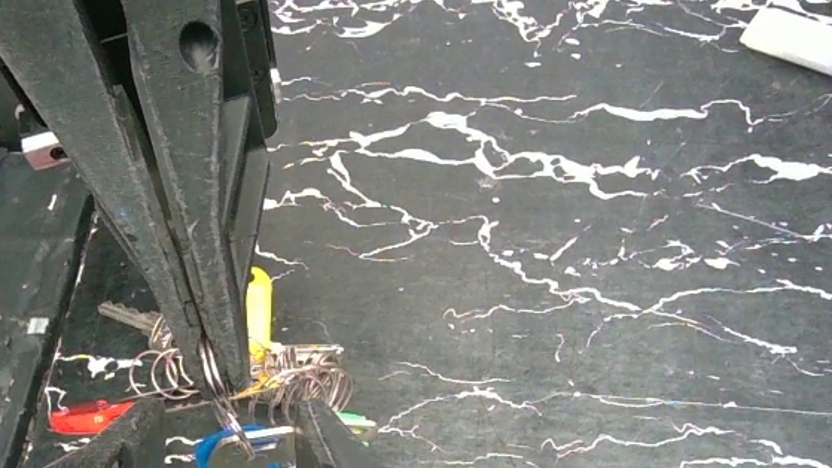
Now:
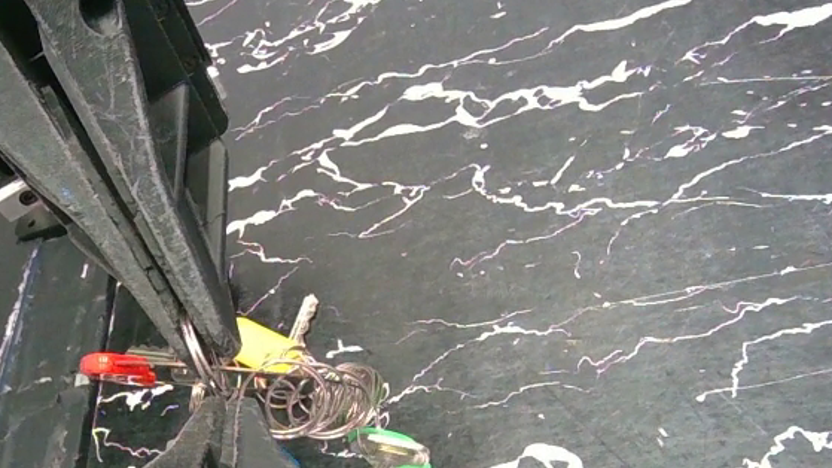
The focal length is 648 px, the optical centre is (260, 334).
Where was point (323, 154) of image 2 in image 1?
[336, 154]
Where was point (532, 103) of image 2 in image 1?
[547, 170]
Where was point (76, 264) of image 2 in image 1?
[44, 192]
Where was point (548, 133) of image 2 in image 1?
[557, 207]
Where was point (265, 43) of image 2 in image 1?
[292, 5]
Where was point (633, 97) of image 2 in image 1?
[638, 197]
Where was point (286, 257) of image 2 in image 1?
[281, 255]
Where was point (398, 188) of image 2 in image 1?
[405, 217]
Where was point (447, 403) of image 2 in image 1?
[418, 451]
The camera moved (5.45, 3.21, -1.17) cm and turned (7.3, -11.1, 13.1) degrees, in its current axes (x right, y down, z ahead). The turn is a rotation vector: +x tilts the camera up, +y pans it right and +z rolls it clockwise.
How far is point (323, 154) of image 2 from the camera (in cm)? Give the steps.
Match in image 1: (336, 154)
Lens distortion: small
Corrected for the turn = (336, 154) rotated by (-7.3, 11.1, -13.1) degrees = (428, 208)
Parallax in x = 428 - 323 = 105 px
Pixels from centre = 428 - 260 = 168 px
Depth = (focal length * move right - pixels from centre * move ahead) / parallax = (648 * 5.45 - 168 * (-1.17)) / 105 = (3531.6 - (-196.56)) / 105 = 3728.16 / 105 = 35.5 cm
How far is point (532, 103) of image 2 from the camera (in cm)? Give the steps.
Match in image 1: (547, 170)
Lens distortion: small
Corrected for the turn = (547, 170) rotated by (-7.3, 11.1, -13.1) degrees = (659, 163)
Parallax in x = 659 - 532 = 127 px
Pixels from centre = 659 - 260 = 399 px
Depth = (focal length * move right - pixels from centre * move ahead) / parallax = (648 * 5.45 - 399 * (-1.17)) / 127 = (3531.6 - (-466.83)) / 127 = 3998.43 / 127 = 31.5 cm
